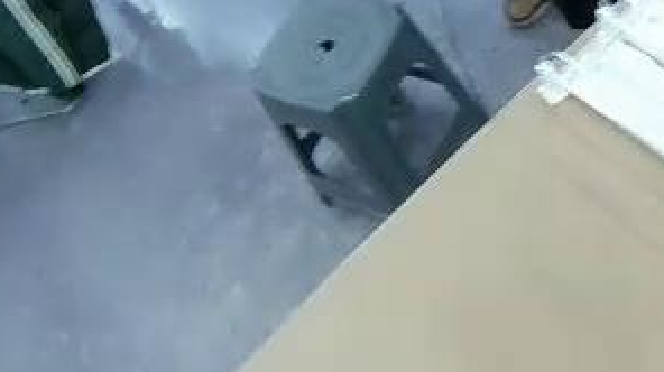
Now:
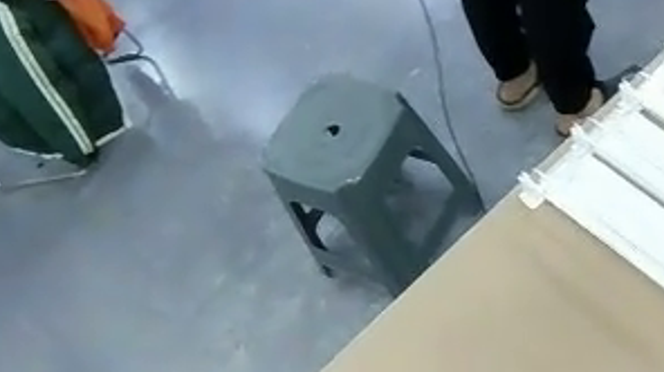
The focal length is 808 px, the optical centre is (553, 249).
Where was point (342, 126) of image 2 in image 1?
[336, 41]
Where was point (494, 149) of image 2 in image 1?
[503, 67]
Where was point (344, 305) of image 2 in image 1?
[345, 236]
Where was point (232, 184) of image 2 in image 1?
[224, 113]
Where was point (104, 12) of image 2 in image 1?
out of view
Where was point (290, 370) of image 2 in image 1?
[287, 307]
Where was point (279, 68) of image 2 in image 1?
out of view
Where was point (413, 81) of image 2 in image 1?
out of view
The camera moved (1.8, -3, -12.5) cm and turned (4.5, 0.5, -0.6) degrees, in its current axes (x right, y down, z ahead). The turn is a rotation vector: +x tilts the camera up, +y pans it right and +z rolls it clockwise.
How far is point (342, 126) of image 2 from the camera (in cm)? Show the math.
In image 1: (336, 41)
Lens distortion: too large to triangulate
Estimated depth ≈ 155.2 cm
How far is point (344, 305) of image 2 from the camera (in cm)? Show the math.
In image 1: (345, 236)
Lens distortion: small
Without the rotation = (345, 236) rotated by (-4.5, -0.5, 0.6) degrees = (337, 297)
Parallax in y = 297 − 305 = -8 px, too small to triangulate
Estimated depth ≈ 184.7 cm
